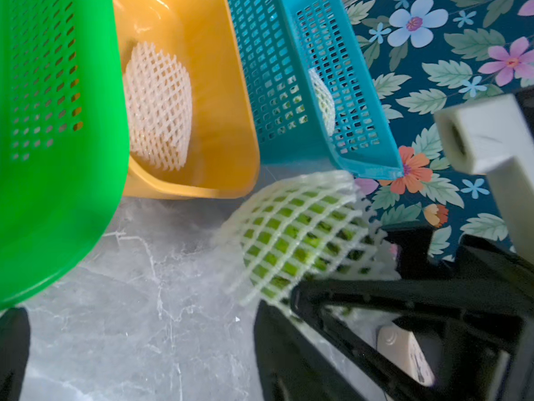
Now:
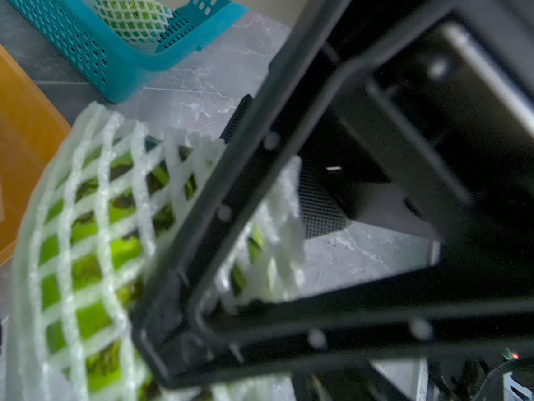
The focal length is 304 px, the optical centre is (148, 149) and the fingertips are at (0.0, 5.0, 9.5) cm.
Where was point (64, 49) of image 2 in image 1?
[251, 94]
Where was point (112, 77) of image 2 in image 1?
[282, 140]
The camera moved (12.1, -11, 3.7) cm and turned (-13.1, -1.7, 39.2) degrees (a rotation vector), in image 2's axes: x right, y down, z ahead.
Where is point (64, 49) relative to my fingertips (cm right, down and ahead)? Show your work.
Same point in image 1: (251, 94)
Lens distortion: small
Corrected for the turn = (251, 94) rotated by (13.1, 1.7, -39.2) degrees = (182, -41)
Parallax in x = 182 - 64 = 118 px
Pixels from centre = 182 - 148 = 34 px
Depth = (focal length * move right - pixels from centre * move ahead) / parallax = (304 * 12.1 - 34 * 3.7) / 118 = (3678.4 - 125.8) / 118 = 3552.6 / 118 = 30.1 cm
Right of the camera ~ -8.4 cm
Down from the camera ~ -9.3 cm
Offset = (right, down, depth) - fingertips = (-8.4, -9.3, 30.1) - (0.0, 5.0, 9.5) = (-8.4, -14.3, 20.6) cm
Between the fingers? no
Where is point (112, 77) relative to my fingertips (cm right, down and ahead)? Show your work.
Same point in image 1: (282, 140)
Lens distortion: small
Corrected for the turn = (282, 140) rotated by (13.1, 1.7, -39.2) degrees = (239, -21)
Parallax in x = 239 - 112 = 127 px
Pixels from centre = 239 - 148 = 91 px
Depth = (focal length * move right - pixels from centre * move ahead) / parallax = (304 * 12.1 - 91 * 3.7) / 127 = (3678.4 - 336.7) / 127 = 3341.7 / 127 = 26.3 cm
Right of the camera ~ -3.2 cm
Down from the camera ~ -5.9 cm
Offset = (right, down, depth) - fingertips = (-3.2, -5.9, 26.3) - (0.0, 5.0, 9.5) = (-3.2, -10.9, 16.8) cm
Between the fingers? no
